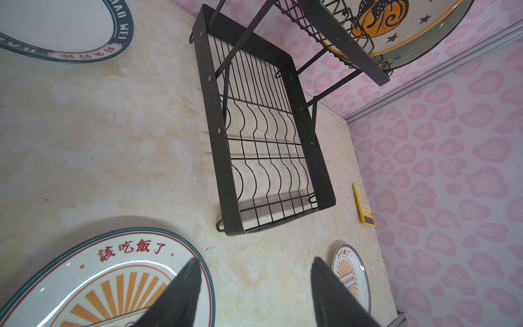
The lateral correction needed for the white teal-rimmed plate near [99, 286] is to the left.
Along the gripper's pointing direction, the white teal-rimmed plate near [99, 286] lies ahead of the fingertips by 6.1 cm.
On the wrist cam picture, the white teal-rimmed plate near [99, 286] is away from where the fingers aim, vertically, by 11.2 cm down.
